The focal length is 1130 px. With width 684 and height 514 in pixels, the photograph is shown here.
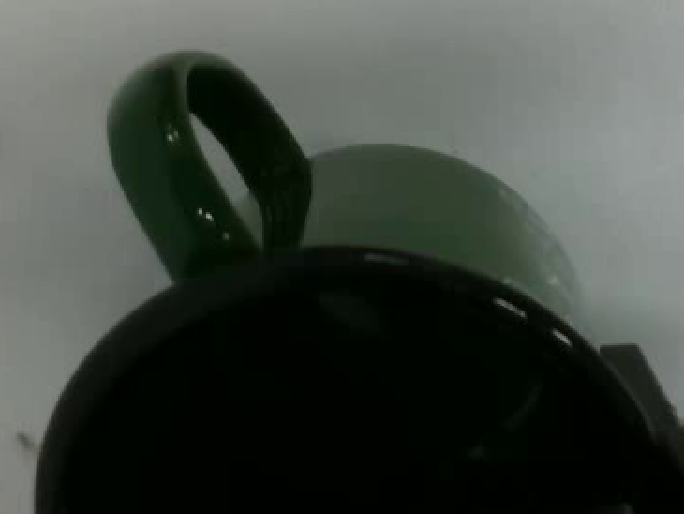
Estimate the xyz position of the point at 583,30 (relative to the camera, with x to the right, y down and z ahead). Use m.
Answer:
(0.053, -0.050, 0.248)

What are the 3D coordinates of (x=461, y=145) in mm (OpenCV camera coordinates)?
(27, -26, 259)

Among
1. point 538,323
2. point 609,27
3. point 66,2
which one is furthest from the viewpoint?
point 66,2

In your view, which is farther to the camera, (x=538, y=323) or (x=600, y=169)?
(x=600, y=169)

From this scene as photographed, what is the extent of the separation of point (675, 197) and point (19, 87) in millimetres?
156

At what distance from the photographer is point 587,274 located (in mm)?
257

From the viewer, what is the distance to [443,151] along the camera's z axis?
26.0cm

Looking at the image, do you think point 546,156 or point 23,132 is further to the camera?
point 23,132

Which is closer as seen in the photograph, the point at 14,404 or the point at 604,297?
the point at 604,297

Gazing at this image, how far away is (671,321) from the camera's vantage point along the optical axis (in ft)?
0.836

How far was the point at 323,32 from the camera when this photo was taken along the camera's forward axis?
0.855 ft

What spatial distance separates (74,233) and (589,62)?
0.130m

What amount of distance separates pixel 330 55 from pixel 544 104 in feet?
0.164

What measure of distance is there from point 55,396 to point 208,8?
105 mm

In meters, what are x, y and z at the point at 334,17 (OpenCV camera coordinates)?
(-0.002, -0.054, 0.259)

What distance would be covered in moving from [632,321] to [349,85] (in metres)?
0.085

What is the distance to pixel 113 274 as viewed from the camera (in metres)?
0.282

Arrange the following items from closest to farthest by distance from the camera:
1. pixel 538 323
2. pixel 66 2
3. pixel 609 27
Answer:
pixel 538 323
pixel 609 27
pixel 66 2

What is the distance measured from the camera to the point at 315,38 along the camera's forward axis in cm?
26.1

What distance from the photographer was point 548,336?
0.148 metres

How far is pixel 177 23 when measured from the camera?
268 millimetres

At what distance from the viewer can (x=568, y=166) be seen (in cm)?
25.4

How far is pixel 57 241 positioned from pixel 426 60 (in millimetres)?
101
